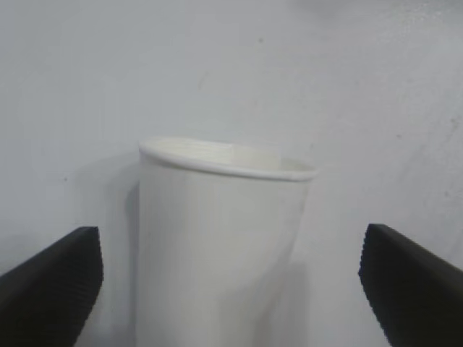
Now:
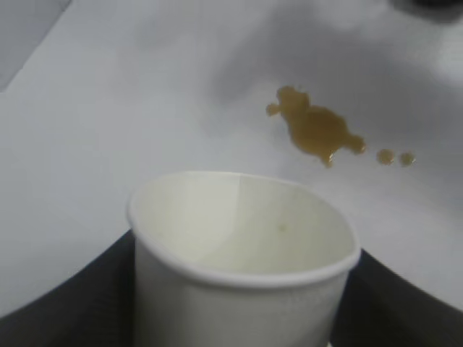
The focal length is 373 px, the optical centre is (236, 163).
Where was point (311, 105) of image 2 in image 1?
out of view
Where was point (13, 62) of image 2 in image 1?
out of view
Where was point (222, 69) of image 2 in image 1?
out of view
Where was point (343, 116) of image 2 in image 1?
out of view
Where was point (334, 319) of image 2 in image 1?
on the gripper
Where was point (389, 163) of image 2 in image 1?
out of view
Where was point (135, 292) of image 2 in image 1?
on the gripper
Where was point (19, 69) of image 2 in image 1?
out of view
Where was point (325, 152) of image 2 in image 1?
out of view
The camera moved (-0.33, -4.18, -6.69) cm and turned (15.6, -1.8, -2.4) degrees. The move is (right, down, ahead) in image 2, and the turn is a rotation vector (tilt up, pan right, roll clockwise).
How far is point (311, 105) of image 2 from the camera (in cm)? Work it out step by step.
Same point in image 1: out of view, so can't triangulate
Estimated depth ≈ 25.4 cm
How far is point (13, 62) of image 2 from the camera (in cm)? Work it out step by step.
Same point in image 1: out of view, so can't triangulate
Estimated depth ≈ 28.6 cm
